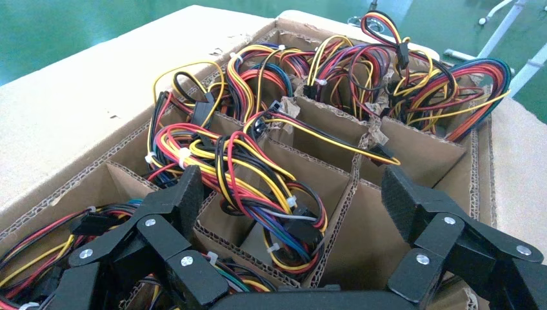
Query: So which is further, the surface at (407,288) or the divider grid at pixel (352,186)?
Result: The divider grid at pixel (352,186) is farther.
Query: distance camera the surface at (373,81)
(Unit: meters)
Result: 0.308 meters from the camera.
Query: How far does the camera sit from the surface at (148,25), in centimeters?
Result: Approximately 34.1 centimeters.
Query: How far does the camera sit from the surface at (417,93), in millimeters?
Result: 265 millimeters, roughly.
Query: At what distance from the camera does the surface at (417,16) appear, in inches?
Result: Roughly 105.6 inches.
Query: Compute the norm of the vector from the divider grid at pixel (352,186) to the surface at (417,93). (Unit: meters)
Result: Around 0.129 meters.
